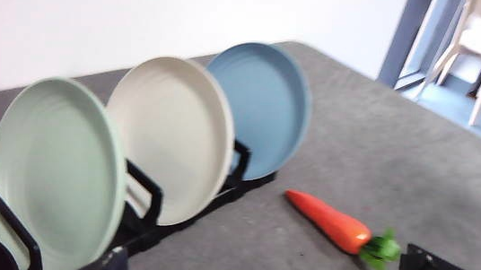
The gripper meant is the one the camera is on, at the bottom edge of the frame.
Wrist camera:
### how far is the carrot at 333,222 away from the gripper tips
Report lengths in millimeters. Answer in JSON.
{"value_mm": 428}

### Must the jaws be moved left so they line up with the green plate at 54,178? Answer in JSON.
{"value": true}

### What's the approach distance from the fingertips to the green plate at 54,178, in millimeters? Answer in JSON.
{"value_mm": 284}

